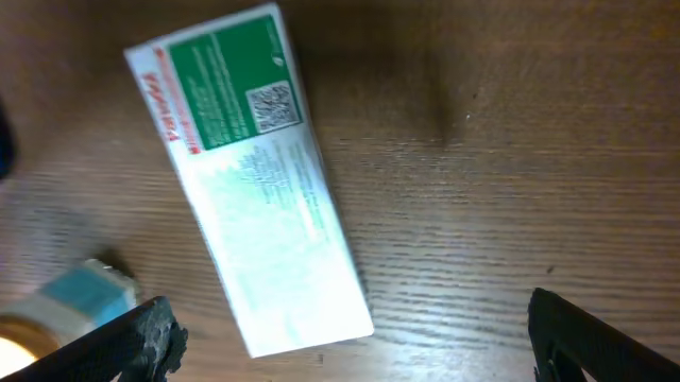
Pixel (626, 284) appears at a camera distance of 6.1in.
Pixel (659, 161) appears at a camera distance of 5.5in.
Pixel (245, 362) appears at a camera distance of 6.8in.
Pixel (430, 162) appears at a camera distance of 5.7in.
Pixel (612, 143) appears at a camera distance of 5.5in.
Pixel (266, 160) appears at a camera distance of 4.6in.
